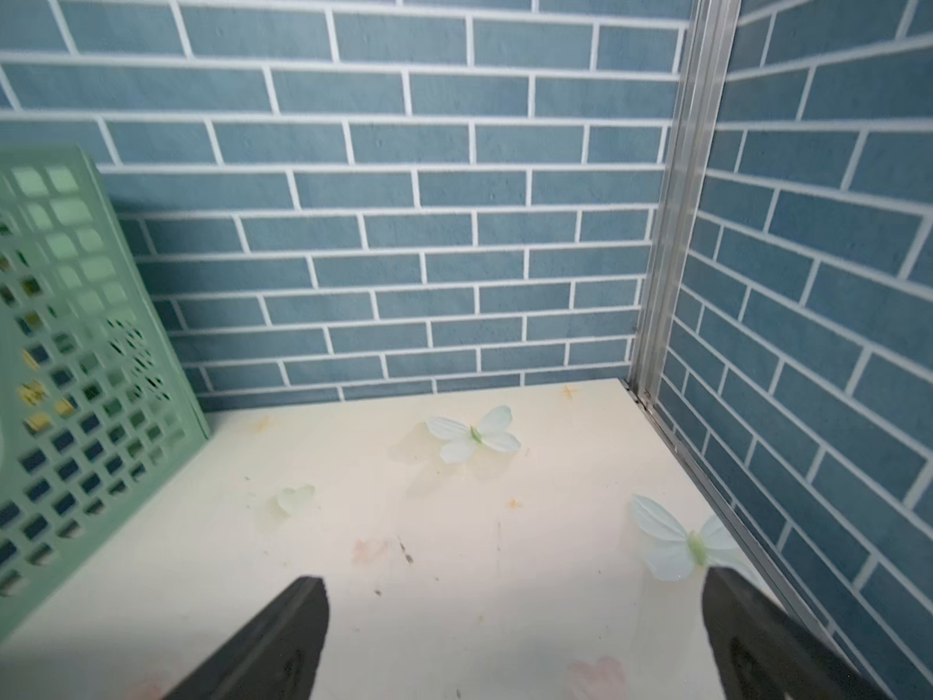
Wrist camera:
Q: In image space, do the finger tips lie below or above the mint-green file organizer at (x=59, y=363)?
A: below
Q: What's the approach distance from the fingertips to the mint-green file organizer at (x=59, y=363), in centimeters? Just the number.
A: 21.7
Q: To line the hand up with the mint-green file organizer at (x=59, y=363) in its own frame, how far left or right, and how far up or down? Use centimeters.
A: left by 36.1, then down by 5.3
